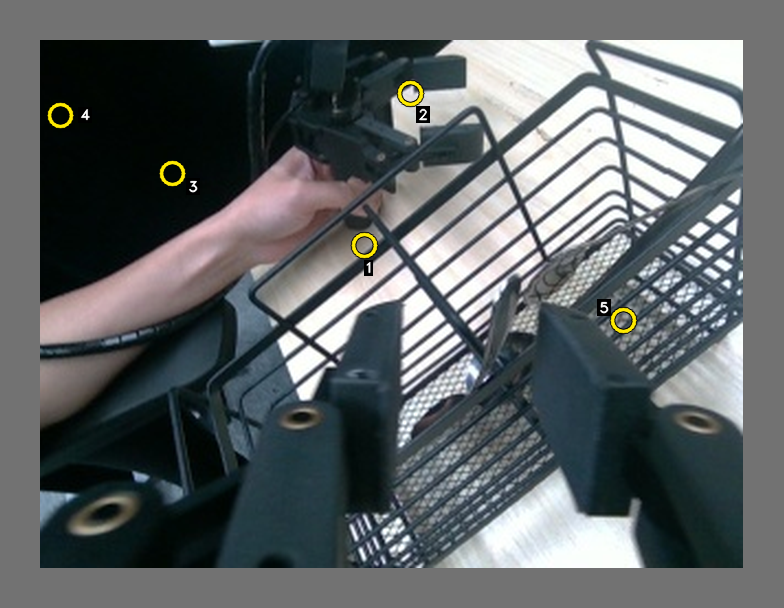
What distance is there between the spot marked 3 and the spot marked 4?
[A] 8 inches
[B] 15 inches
A
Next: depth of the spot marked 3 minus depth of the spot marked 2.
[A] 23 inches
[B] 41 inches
A
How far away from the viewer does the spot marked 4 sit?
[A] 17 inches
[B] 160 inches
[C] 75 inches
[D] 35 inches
D
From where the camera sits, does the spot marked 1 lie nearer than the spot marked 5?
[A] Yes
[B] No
B
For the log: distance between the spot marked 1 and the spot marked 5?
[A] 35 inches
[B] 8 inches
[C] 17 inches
B
